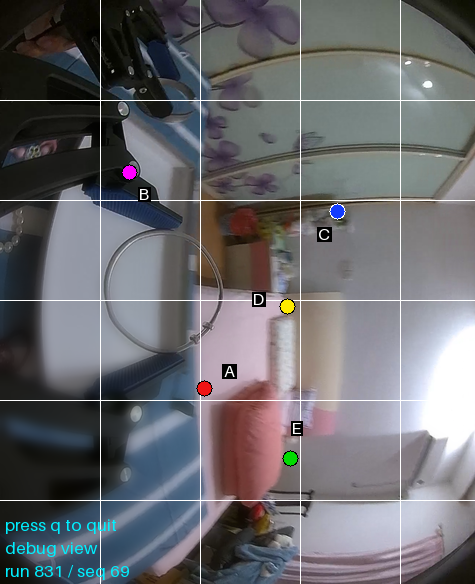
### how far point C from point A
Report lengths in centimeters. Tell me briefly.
Around 193 centimeters, point to point.

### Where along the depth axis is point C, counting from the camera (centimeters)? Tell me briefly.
194 centimeters or so.

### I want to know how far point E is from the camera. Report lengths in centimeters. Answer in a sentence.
It's roughly 202 centimeters from the lens.

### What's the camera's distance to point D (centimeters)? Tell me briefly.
211 centimeters from the camera.

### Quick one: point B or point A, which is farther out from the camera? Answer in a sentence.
It would be point A.

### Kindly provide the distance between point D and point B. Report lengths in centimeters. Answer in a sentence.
I get 211 centimeters.

